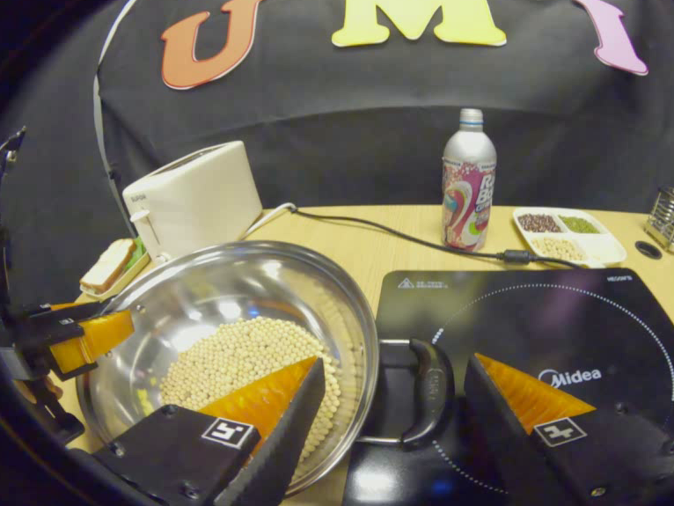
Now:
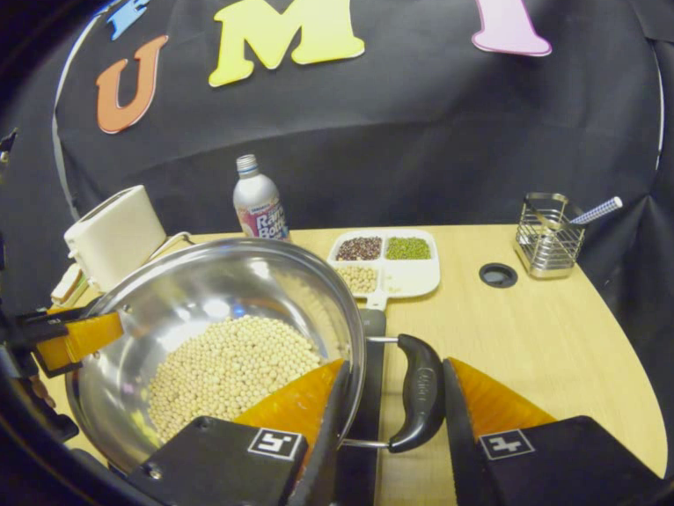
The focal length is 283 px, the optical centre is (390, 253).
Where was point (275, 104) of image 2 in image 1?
[411, 75]
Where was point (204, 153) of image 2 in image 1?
[317, 116]
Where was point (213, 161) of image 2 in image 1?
[324, 127]
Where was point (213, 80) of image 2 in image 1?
[337, 39]
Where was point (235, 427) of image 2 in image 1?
on the gripper
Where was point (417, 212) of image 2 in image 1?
[543, 198]
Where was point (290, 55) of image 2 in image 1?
[432, 30]
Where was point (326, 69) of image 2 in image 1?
[468, 51]
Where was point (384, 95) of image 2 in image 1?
[525, 85]
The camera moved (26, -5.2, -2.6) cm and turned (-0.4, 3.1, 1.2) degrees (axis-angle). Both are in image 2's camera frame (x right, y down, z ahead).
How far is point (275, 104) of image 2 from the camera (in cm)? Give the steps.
Match in image 1: (411, 75)
Lens distortion: too large to triangulate
Depth: about 48.3 cm
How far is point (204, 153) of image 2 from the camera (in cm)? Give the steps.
Match in image 1: (317, 116)
Lens distortion: too large to triangulate
Depth: about 53.0 cm
